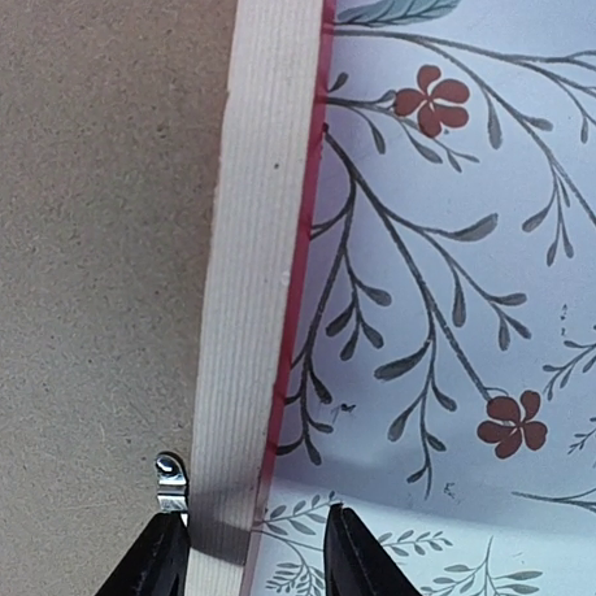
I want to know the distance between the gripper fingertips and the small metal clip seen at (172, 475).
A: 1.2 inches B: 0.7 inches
A
